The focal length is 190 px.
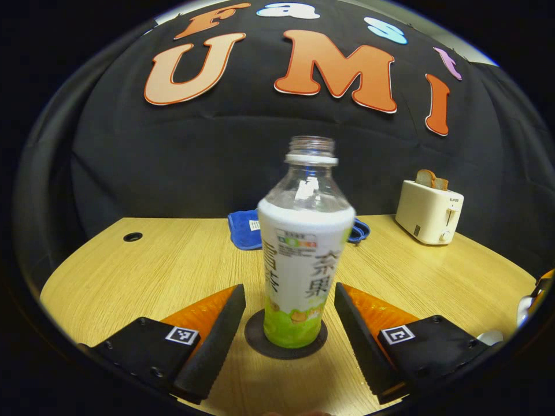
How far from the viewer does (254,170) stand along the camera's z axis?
0.450 meters

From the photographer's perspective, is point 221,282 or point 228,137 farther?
point 228,137

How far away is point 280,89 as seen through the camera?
0.356 m

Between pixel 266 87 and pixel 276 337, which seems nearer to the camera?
pixel 276 337

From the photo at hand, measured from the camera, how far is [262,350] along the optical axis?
128 millimetres

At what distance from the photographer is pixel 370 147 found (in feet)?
1.460

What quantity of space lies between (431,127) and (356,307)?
2.291 feet

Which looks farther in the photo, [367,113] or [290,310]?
[367,113]

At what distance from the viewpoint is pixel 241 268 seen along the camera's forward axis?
0.951ft

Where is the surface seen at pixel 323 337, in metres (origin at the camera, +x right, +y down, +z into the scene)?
(0.046, 0.153, 0.143)

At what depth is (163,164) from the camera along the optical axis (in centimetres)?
40.1

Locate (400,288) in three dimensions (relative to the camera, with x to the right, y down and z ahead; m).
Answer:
(0.193, 0.143, 0.217)

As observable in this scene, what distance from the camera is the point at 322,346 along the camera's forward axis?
133 millimetres

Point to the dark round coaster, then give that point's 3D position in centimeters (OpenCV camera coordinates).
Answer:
[256, 344], at (-2.3, 15.5, 13.6)

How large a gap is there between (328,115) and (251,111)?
0.189 meters

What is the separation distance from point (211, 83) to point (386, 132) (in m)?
0.493

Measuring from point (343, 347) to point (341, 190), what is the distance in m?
0.447

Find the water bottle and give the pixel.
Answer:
[305,253]

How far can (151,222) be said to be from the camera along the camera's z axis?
0.440 meters
